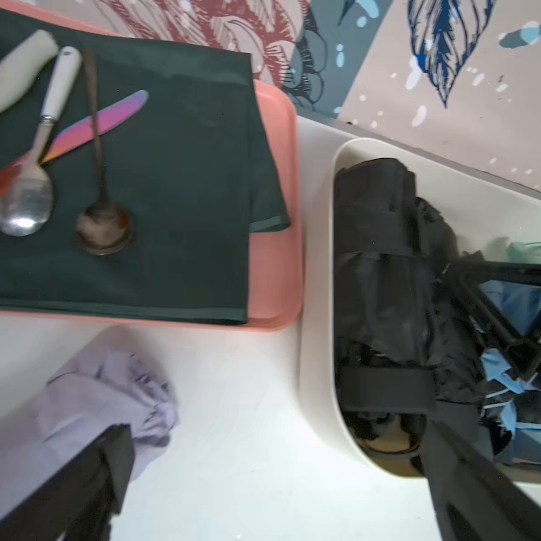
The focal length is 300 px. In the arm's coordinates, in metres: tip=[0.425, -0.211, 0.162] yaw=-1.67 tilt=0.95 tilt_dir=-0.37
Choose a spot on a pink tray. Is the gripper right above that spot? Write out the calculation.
Pink tray: pixel (272, 288)
Going straight down, the gripper lands at: (206, 422)
Error right in the image ~ 0.048 m
Error up in the image ~ 0.102 m
Image right, in the arm's axes = (cos(yaw), sin(yaw)) = (cos(-1.67), sin(-1.67)) = (-0.099, -0.995)
Image up, in the arm's axes = (-sin(yaw), cos(yaw)) = (0.995, -0.099)
Move = error right * image right + error up * image up = 0.048 * (-0.099, -0.995) + 0.102 * (0.995, -0.099) = (0.097, -0.058) m
Goal = tip + move = (0.425, -0.211) + (0.097, -0.058) = (0.522, -0.269) m
Distance to move = sqrt(0.097**2 + (-0.058)**2) = 0.113 m
Lined up (within 0.02 m)? 0.113 >= 0.02, so no
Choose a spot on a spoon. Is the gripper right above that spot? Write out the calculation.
Spoon: pixel (20, 201)
Going straight down, the gripper lands at: (206, 422)
Error right in the image ~ -0.149 m
Error up in the image ~ 0.138 m
Image right, in the arm's axes = (cos(yaw), sin(yaw)) = (cos(-1.67), sin(-1.67)) = (-0.099, -0.995)
Image up, in the arm's axes = (-sin(yaw), cos(yaw)) = (0.995, -0.099)
Move = error right * image right + error up * image up = -0.149 * (-0.099, -0.995) + 0.138 * (0.995, -0.099) = (0.152, 0.135) m
Goal = tip + move = (0.425, -0.211) + (0.152, 0.135) = (0.577, -0.076) m
Distance to move = sqrt(0.152**2 + 0.135**2) = 0.203 m
Lined up (within 0.02 m)? 0.203 >= 0.02, so no
